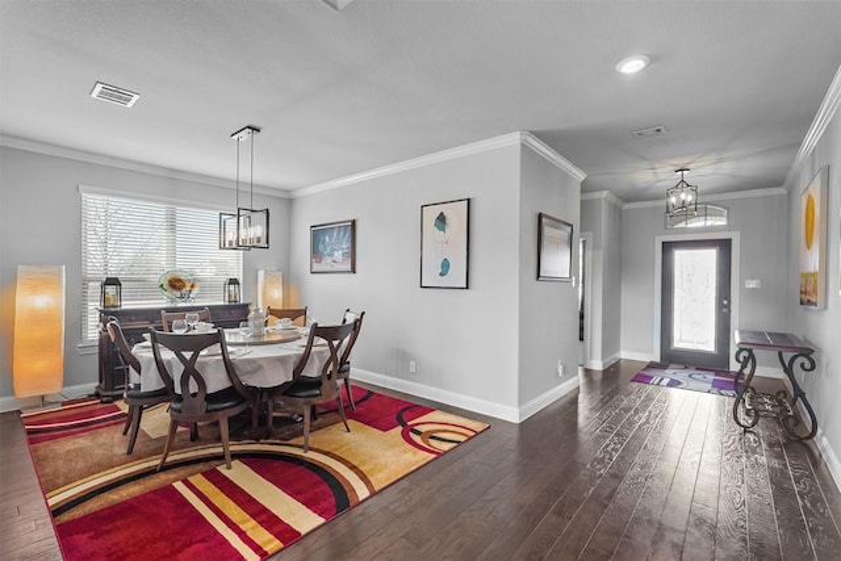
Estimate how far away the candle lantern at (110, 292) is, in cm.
446.5
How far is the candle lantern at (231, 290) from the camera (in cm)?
556.6
